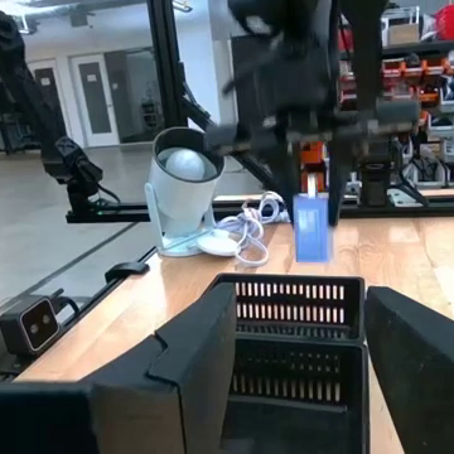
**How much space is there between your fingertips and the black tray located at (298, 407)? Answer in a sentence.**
I'd put it at 0.245 meters.

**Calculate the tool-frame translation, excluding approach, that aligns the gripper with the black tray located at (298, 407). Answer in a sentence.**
Move the gripper 0.019 meters right and 0.189 meters down.

